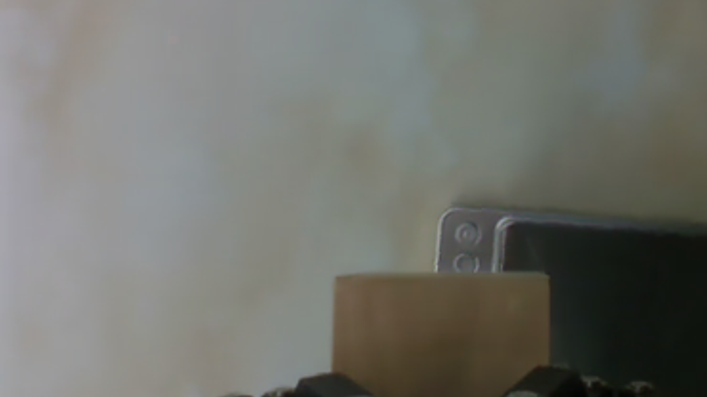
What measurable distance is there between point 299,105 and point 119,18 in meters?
0.080

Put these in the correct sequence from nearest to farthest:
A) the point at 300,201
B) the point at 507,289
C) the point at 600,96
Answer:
the point at 507,289 → the point at 600,96 → the point at 300,201

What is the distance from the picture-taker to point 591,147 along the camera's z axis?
1.141 feet

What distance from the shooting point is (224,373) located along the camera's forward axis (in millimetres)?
383

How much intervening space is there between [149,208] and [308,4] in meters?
0.108

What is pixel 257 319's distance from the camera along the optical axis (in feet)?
1.239

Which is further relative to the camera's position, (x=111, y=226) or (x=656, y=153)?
(x=111, y=226)

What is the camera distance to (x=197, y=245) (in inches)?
14.73

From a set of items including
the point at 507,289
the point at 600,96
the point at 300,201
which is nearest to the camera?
the point at 507,289

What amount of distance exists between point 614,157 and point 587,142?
0.042 ft

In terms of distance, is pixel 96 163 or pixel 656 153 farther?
pixel 96 163

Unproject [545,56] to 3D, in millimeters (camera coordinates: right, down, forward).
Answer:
(78, -58, 343)

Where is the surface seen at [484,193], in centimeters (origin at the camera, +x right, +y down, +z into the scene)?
(5.4, -0.2, 35.7)

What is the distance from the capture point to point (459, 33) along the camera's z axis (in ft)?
1.133

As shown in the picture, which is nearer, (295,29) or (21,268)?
(295,29)

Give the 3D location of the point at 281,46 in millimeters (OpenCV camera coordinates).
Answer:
(-29, -62, 355)

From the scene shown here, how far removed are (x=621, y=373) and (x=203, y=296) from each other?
17.8 centimetres

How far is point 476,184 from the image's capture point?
35.6 centimetres

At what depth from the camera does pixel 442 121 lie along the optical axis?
353 millimetres

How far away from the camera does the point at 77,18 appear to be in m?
0.362

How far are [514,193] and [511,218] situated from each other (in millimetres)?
13

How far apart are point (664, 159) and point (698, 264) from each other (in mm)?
45

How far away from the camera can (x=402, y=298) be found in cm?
17.4
